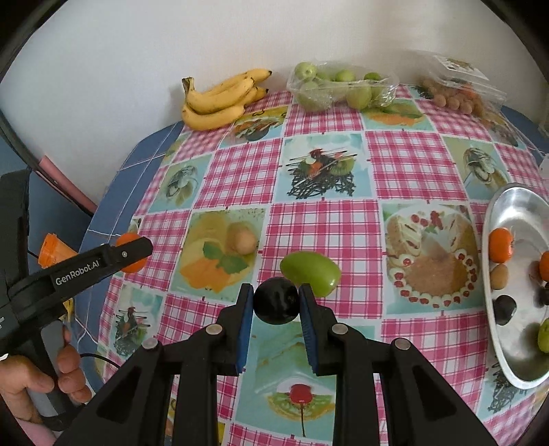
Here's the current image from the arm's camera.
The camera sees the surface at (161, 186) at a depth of 36 centimeters.
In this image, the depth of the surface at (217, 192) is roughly 29 centimeters.
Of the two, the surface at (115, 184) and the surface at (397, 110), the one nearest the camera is the surface at (397, 110).
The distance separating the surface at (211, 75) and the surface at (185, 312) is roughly 50 centimeters.
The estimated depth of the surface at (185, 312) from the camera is 22 centimeters.
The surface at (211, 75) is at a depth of 37 centimeters.
